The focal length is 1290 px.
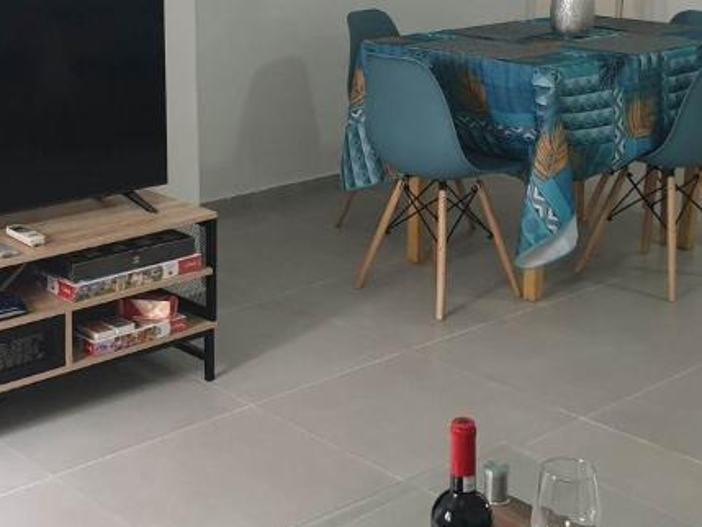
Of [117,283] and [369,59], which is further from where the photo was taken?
[369,59]

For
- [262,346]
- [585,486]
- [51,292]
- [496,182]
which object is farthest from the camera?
[496,182]

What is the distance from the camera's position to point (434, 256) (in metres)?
5.14

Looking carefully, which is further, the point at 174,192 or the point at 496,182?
the point at 496,182

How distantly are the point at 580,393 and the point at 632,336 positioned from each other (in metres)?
0.55

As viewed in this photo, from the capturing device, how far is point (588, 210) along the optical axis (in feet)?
17.4

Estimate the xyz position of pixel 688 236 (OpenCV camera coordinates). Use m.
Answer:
(1.34, -0.11, 5.25)

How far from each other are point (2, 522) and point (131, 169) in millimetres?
1131

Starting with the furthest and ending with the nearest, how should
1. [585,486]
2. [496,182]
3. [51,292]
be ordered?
[496,182] > [51,292] > [585,486]

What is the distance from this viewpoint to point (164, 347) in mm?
3863

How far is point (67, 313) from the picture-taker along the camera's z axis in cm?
347

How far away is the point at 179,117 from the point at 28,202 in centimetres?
82

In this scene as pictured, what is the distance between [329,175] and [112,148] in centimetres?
251

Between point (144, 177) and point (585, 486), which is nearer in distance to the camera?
point (585, 486)

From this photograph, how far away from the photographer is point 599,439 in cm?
355

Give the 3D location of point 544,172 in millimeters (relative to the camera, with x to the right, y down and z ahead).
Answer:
(636, -303, 4308)

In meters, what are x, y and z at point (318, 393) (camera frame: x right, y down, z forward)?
(-0.10, 0.37, 3.81)

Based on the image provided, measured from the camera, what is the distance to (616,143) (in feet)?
15.0

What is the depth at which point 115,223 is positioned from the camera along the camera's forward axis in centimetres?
364

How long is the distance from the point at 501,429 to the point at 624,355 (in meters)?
0.74

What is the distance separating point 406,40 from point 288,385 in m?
1.68

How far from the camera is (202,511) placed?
10.3 feet

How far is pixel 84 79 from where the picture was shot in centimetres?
355
